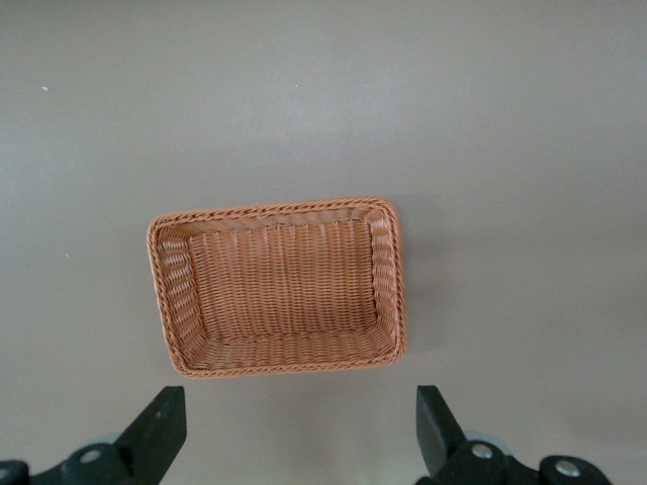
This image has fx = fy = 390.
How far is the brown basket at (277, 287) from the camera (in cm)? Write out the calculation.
Physical size ≈ 33.8 cm
Opposite edges: (158, 296), (401, 279)
Apparent size = √((401 - 158)² + (296 - 279)²) = 244 px
Depth = focal length · physical size / apparent size = 390 · 33.8 / 244 = 54.0 cm
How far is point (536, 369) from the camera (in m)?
0.609
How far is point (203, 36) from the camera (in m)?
0.529
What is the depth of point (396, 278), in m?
0.537
